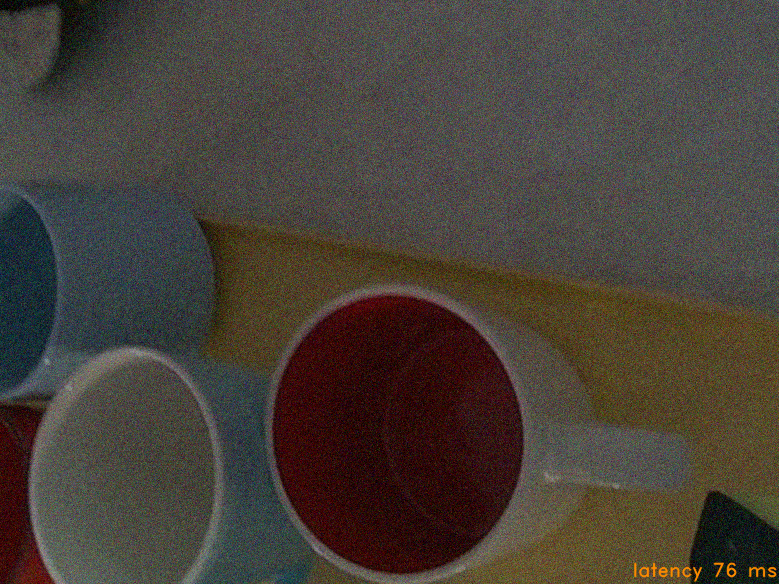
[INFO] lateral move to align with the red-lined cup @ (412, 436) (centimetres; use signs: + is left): -4.3
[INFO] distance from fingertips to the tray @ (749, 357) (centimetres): 21.2
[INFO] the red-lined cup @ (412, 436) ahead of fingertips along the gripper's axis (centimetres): 16.7
